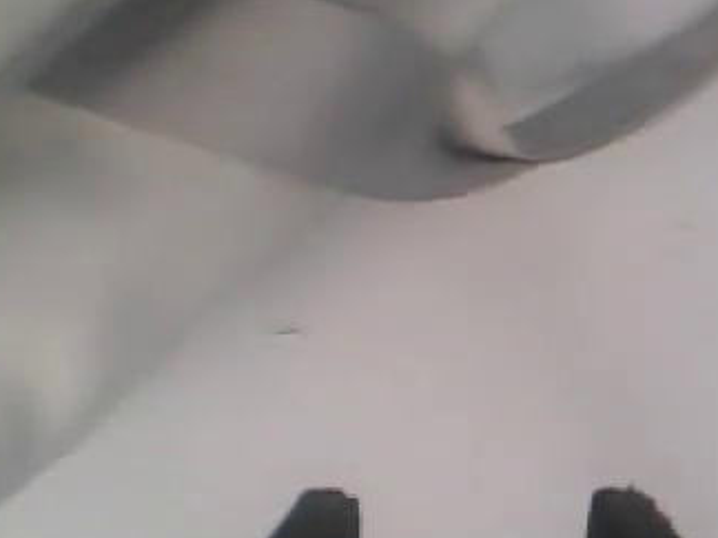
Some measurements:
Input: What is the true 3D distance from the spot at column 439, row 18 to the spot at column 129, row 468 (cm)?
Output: Somewhere around 12.8 cm.
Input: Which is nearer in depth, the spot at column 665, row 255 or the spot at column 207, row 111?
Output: The spot at column 207, row 111 is closest.
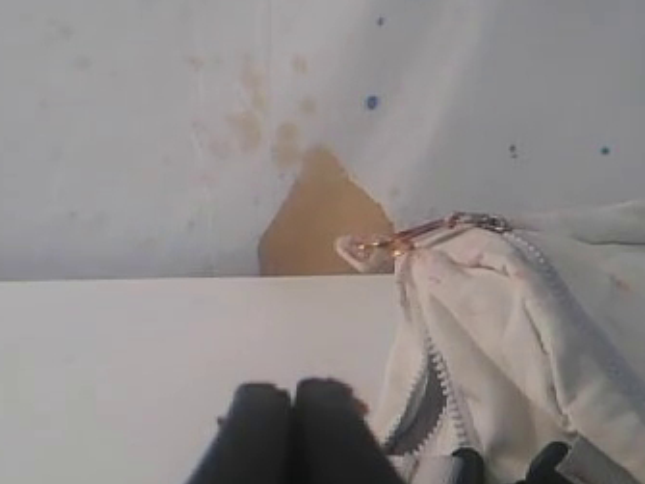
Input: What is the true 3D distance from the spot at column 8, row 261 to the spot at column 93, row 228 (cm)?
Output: Somewhere around 8.2 cm.
